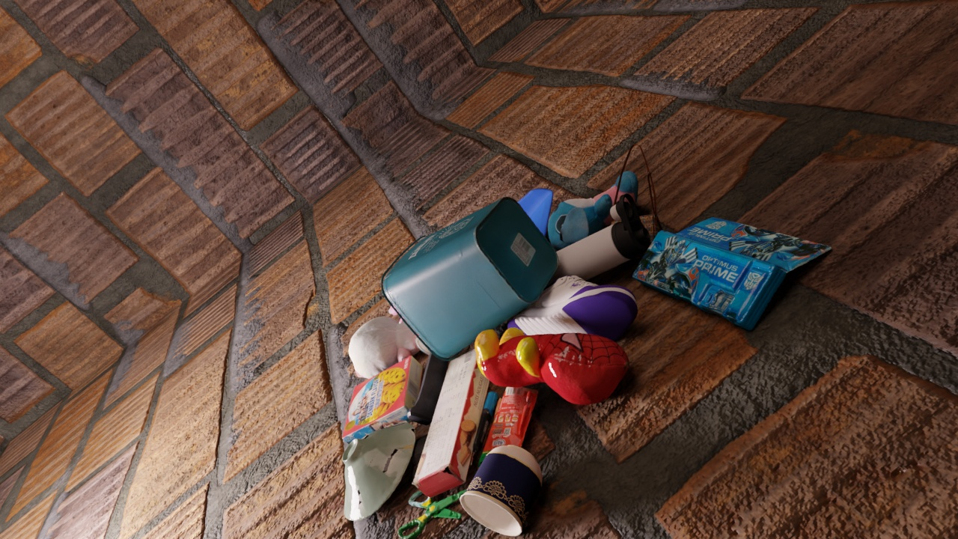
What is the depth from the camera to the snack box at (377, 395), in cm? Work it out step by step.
Edges: (414, 357), (345, 444)
Actual size parallel to the image plane ≈ 20.4 cm
Size in pixels = √((414 − 345)² + (444 − 357)²) = 111 px
Focal length ≈ 690 px
Depth = focal length × actual size / size in pixels = 690 × 20.4 / 111 = 126.8 cm
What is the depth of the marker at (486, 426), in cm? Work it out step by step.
Edges: (494, 391), (476, 453)
Actual size parallel to the image plane ≈ 10.0 cm
Size in pixels = √((494 − 476)² + (453 − 391)²) = 65 px
Depth = focal length × actual size / size in pixels = 690 × 10.0 / 65 = 106.2 cm
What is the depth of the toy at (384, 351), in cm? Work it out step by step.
Edges: (354, 368), (415, 335)
Actual size parallel to the image plane ≈ 14.0 cm
Size in pixels = √((415 − 354)² + (368 − 335)²) = 69 px
Depth = focal length × actual size / size in pixels = 690 × 14.0 / 69 = 140.0 cm
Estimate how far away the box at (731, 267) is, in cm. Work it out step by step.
Edges: (634, 277), (829, 247)
Actual size parallel to the image plane ≈ 28.4 cm
Size in pixels = √((829 − 634)² + (277 − 247)²) = 197 px
Depth = focal length × actual size / size in pixels = 690 × 28.4 / 197 = 99.5 cm
